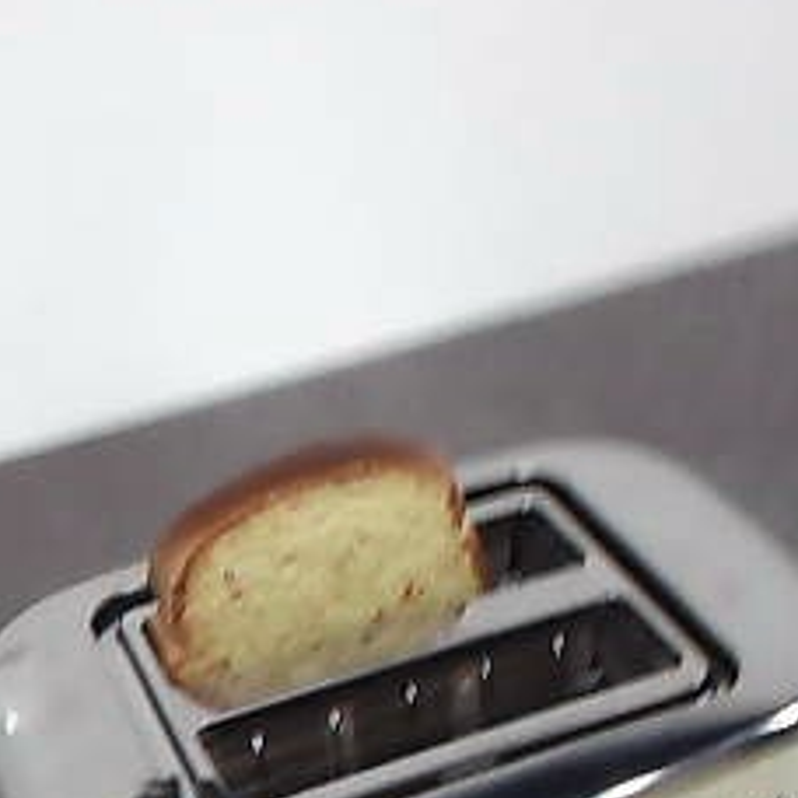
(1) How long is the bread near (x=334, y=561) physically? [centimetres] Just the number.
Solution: 10.2
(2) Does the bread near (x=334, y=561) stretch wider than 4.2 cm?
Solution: Yes.
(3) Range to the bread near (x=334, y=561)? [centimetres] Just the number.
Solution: 48.8
